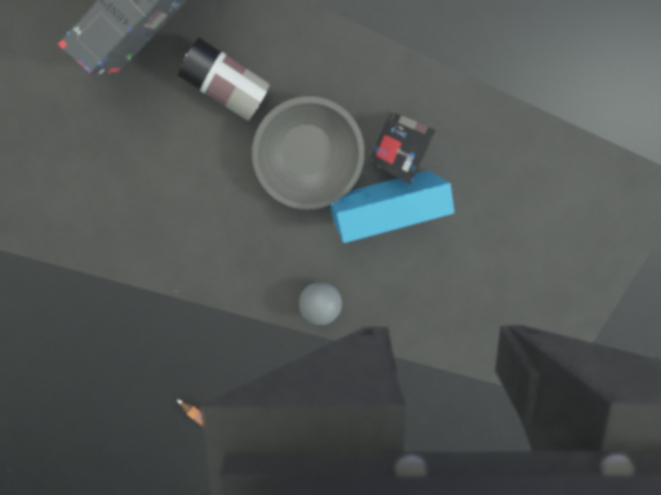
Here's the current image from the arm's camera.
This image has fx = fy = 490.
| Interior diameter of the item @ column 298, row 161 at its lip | 3.3 inches |
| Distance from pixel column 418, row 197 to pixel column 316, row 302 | 5.0 inches |
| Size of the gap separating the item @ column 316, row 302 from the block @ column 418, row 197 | 2.1 inches |
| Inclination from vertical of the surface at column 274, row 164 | 51° |
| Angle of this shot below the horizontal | 67° |
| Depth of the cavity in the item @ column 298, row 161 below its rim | 0.8 inches |
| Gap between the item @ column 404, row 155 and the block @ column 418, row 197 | 0.3 inches |
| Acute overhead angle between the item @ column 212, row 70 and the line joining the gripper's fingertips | 35° |
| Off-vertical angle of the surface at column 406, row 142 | 25° |
